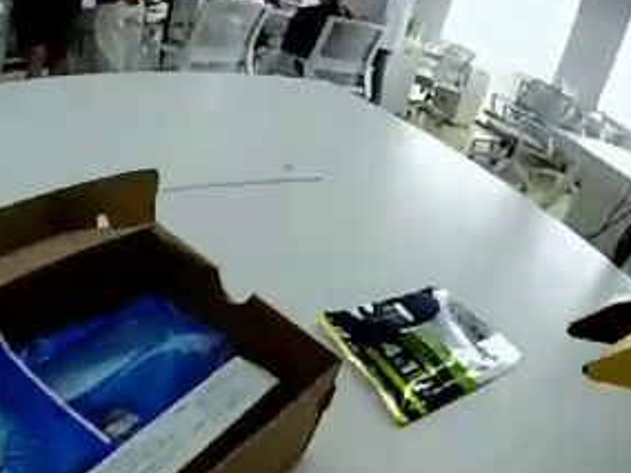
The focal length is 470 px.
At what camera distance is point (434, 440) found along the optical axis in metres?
0.30

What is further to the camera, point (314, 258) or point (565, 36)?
point (565, 36)

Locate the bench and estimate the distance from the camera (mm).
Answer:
(238, 147), 684 mm

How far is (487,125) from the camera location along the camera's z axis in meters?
4.27

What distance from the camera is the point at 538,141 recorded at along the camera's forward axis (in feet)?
12.60

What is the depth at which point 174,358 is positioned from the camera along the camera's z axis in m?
0.23

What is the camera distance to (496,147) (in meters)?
4.24

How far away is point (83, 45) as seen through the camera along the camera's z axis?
8.004ft

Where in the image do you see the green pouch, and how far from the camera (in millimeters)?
(418, 347), 383 millimeters

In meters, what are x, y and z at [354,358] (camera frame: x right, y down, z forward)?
(0.031, 0.094, 0.354)

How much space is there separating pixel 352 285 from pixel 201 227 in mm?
162

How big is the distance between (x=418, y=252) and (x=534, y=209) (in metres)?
0.40

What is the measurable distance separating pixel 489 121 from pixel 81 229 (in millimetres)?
4569

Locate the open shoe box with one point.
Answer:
(214, 467)

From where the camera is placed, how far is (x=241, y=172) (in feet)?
2.00

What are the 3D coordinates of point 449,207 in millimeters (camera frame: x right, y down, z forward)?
(199, -47, 681)

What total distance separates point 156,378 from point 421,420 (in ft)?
0.64

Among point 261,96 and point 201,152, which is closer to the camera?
point 201,152

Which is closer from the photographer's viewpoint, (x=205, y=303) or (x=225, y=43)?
(x=205, y=303)

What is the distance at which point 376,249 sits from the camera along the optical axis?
1.695 feet
